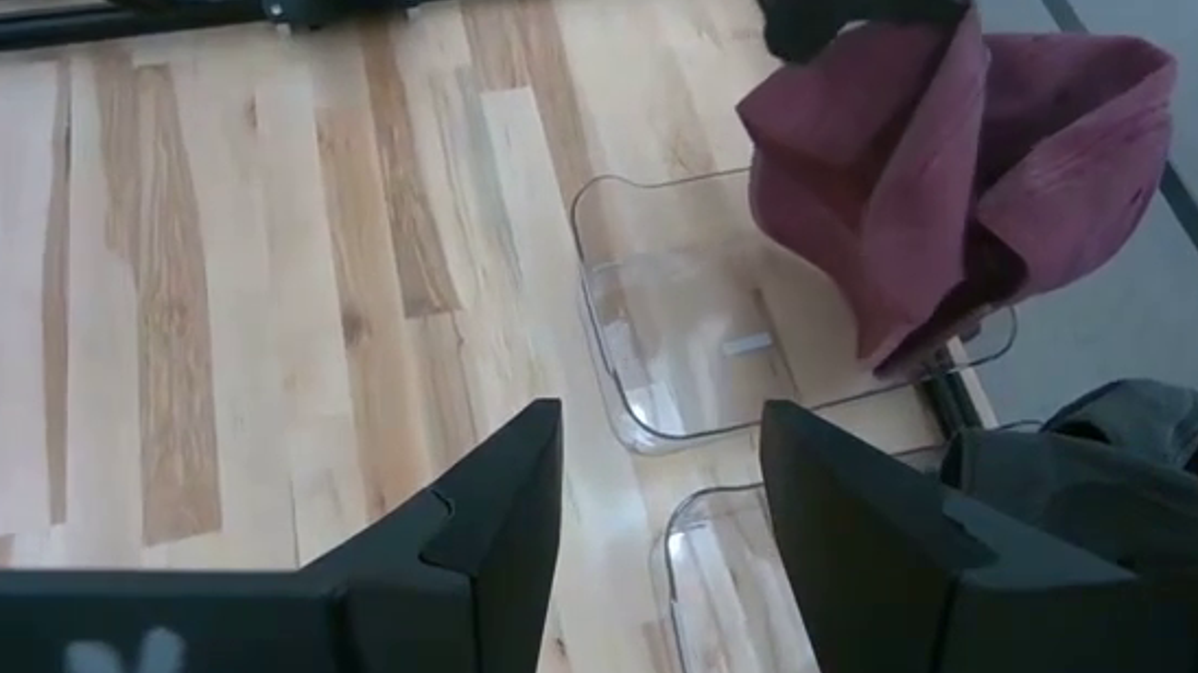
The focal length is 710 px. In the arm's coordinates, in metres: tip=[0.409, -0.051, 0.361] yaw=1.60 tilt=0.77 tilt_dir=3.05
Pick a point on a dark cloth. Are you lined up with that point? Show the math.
Dark cloth: at (1140, 479)
Where the gripper would land if lowered vertically: (545, 560)
Error right in the image ~ 0.244 m
Error up in the image ~ 0.023 m
Image right, in the arm's axes = (cos(yaw), sin(yaw)) = (cos(1.60), sin(1.60)) = (-0.029, 1.000)
Image up, in the arm's axes = (-sin(yaw), cos(yaw)) = (-1.000, -0.029)
Move = error right * image right + error up * image up = 0.244 * (-0.029, 1.000) + 0.023 * (-1.000, -0.029) = (-0.030, 0.243) m
Target = tip + move = (0.409, -0.051) + (-0.030, 0.243) = (0.379, 0.192) m
Length of the move = sqrt((-0.030)**2 + 0.243**2) = 0.245 m
Lined up (within 0.02 m)? 0.245 >= 0.02, so no
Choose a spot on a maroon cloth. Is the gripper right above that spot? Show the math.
Maroon cloth: at (958, 162)
Where the gripper would land if lowered vertically: (545, 560)
Error right in the image ~ 0.183 m
Error up in the image ~ 0.170 m
Image right, in the arm's axes = (cos(yaw), sin(yaw)) = (cos(1.60), sin(1.60)) = (-0.029, 1.000)
Image up, in the arm's axes = (-sin(yaw), cos(yaw)) = (-1.000, -0.029)
Move = error right * image right + error up * image up = 0.183 * (-0.029, 1.000) + 0.170 * (-1.000, -0.029) = (-0.175, 0.178) m
Target = tip + move = (0.409, -0.051) + (-0.175, 0.178) = (0.234, 0.127) m
Length of the move = sqrt((-0.175)**2 + 0.178**2) = 0.250 m
Lined up (within 0.02 m)? 0.250 >= 0.02, so no
